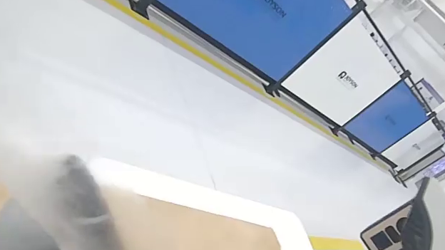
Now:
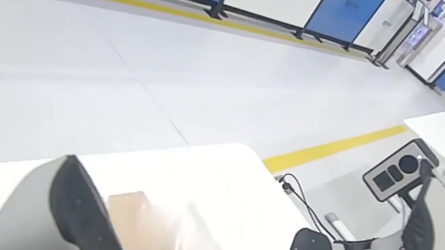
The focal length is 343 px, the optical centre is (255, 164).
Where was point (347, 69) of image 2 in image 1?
[369, 175]
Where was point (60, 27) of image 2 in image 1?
[144, 59]
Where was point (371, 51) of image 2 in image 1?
[395, 166]
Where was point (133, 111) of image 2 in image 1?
[181, 150]
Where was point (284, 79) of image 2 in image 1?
[313, 166]
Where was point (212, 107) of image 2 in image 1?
[246, 169]
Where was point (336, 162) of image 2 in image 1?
out of view
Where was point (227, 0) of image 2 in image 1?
[285, 83]
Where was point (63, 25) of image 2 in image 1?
[146, 58]
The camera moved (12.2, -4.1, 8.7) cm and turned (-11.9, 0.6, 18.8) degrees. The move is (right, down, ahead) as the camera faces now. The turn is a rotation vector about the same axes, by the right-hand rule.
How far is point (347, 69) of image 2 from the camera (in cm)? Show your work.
In image 1: (369, 175)
Lens distortion: small
With the camera's turn undone = (369, 175) rotated by (11.9, -0.6, -18.8) degrees = (354, 67)
Disparity in x = 354 - 347 = 7 px, too small to triangulate
Depth by eye ≈ 438.8 cm
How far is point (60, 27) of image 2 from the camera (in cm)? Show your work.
In image 1: (144, 59)
Lens distortion: too large to triangulate
Depth by eye ≈ 174.9 cm
